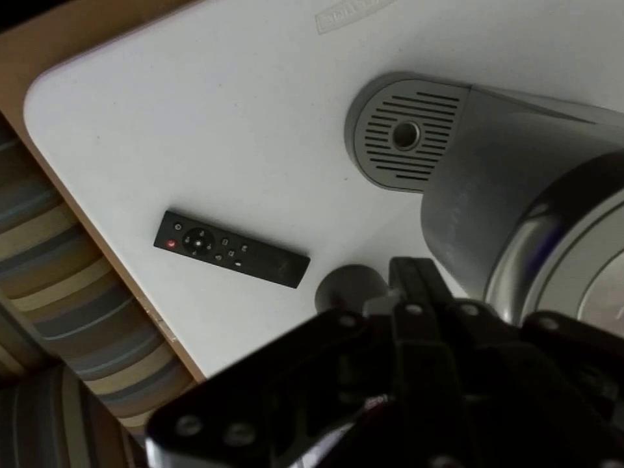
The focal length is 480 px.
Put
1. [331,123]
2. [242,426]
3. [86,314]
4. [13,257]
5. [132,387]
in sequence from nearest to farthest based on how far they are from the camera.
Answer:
1. [242,426]
2. [331,123]
3. [13,257]
4. [86,314]
5. [132,387]

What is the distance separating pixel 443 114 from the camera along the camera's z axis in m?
0.457

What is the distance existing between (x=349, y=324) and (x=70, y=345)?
553 mm

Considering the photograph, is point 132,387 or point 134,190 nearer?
point 134,190

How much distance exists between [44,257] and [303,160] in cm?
29.8

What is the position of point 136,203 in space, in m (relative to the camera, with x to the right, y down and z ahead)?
(-0.165, -0.029, 0.458)

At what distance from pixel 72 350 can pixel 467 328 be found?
22.56 inches

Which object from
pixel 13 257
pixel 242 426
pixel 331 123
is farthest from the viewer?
pixel 13 257

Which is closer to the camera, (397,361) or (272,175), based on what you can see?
(397,361)

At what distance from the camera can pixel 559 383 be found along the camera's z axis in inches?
3.54

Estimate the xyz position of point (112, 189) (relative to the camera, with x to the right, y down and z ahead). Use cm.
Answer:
(-18.3, -4.1, 44.9)

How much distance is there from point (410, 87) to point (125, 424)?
55.6 centimetres

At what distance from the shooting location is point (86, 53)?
40.4 centimetres

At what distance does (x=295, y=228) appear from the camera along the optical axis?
49.9cm

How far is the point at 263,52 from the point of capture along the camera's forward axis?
422mm

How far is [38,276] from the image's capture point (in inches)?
20.75

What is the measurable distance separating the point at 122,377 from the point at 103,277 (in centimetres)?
13.8

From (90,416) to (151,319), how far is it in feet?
0.760

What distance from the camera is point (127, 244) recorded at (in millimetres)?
474

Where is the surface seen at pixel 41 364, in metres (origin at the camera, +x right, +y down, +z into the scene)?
(-0.447, 0.216, 0.810)

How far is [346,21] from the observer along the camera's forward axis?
424 mm

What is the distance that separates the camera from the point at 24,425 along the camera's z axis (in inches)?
28.26

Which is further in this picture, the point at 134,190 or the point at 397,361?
the point at 134,190
